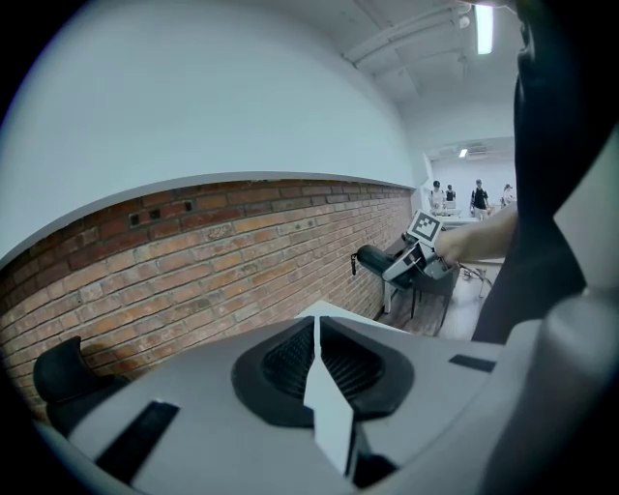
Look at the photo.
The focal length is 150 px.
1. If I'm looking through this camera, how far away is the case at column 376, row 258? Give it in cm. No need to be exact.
The depth of the case at column 376, row 258 is 35 cm.
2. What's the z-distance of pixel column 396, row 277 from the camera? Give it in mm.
The camera sees pixel column 396, row 277 at a depth of 317 mm.
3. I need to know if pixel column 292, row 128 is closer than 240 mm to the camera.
no
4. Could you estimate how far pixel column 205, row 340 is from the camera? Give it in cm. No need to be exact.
The depth of pixel column 205, row 340 is 45 cm.
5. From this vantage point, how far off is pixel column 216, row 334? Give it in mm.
The camera sees pixel column 216, row 334 at a depth of 481 mm.
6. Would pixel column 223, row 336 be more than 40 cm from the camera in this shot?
yes
